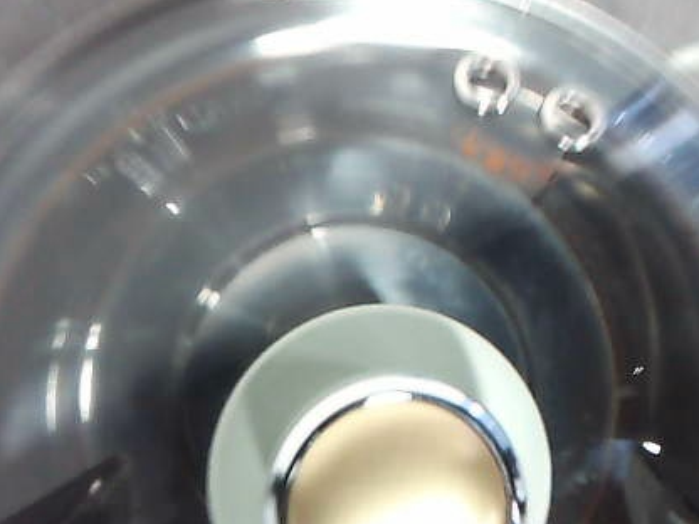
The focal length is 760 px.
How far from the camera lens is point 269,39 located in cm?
20.1

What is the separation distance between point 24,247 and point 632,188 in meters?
0.164

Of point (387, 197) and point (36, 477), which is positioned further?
point (387, 197)

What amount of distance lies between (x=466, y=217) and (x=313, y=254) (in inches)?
2.34

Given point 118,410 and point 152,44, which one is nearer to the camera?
point 152,44

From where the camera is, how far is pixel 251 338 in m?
0.293

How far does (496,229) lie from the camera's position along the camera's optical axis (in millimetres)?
285

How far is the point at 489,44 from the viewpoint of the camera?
189 millimetres

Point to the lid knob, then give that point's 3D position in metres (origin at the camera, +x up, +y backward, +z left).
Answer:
(387, 497), at (-0.041, -0.130, -0.006)

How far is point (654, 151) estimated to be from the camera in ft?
0.650

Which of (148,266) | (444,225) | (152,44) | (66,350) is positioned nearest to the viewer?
(152,44)

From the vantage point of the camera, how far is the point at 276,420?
0.489 feet

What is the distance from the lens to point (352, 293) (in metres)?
0.289

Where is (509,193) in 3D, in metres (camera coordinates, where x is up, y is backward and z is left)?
(0.025, -0.276, -0.059)

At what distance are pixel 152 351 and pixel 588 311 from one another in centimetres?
16.3

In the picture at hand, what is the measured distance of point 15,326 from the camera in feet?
0.701

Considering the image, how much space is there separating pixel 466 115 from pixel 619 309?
108 mm

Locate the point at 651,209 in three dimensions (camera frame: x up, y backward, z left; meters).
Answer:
(0.015, -0.213, -0.085)
